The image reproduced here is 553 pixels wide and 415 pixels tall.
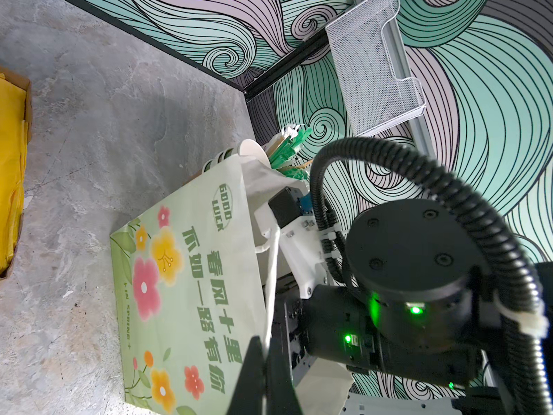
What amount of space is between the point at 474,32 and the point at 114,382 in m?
0.894

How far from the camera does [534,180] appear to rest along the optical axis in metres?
0.524

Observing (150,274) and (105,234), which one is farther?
(105,234)

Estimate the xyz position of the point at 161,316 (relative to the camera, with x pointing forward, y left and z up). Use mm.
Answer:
(236, 122, -108)

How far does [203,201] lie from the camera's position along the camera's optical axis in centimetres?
19.7

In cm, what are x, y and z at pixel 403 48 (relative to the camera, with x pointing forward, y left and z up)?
(57.1, -29.1, 34.1)

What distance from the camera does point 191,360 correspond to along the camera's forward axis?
0.209m

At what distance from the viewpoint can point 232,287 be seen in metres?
0.176

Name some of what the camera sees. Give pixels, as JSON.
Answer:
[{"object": "bag handle", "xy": [271, 288]}]

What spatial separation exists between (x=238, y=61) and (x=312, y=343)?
728mm

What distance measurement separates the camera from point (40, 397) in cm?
22.5

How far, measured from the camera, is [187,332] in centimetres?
21.2

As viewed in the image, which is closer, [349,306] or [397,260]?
[397,260]

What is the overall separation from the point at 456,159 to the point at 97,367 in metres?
0.768

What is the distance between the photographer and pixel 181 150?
1.580ft

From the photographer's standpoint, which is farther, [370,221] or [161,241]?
[161,241]

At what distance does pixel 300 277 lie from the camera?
0.194 meters

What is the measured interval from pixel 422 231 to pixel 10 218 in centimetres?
35.4
